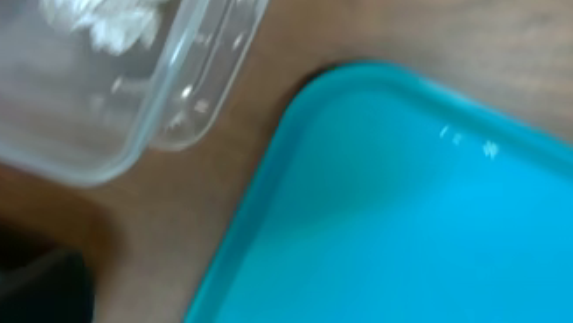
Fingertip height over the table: 210 mm.
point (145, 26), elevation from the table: 28 mm.
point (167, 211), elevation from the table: 0 mm.
